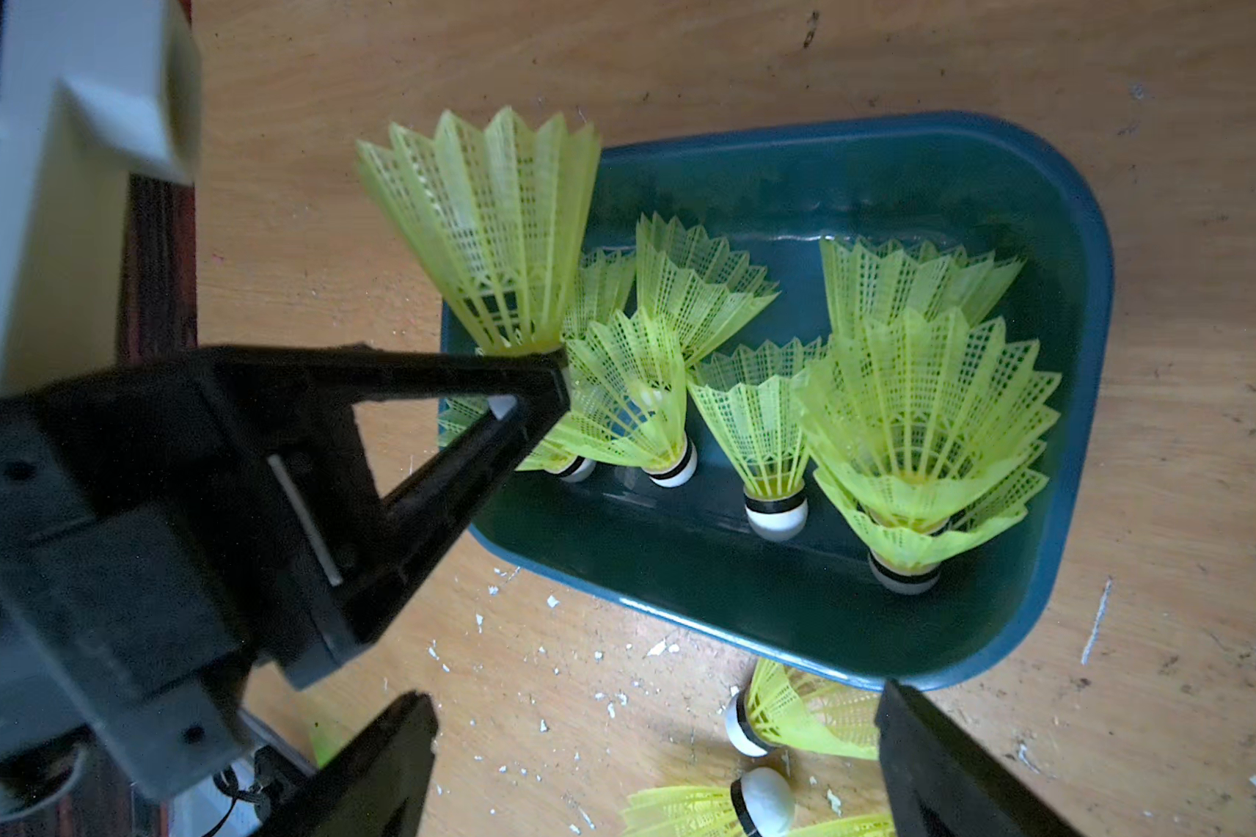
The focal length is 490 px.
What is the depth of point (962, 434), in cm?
14.7
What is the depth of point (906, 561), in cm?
17.2
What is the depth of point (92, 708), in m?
0.07
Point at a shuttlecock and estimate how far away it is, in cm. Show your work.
Location: (486, 196)
Edge pixels: (384, 210), (579, 244)
Apparent size = sqrt((579 - 384)^2 + (244 - 210)^2) = 198 px
Physical size: about 6.0 cm
Distance = focal length * physical size / apparent size = 490 * 6.0 / 198 = 14.8 cm
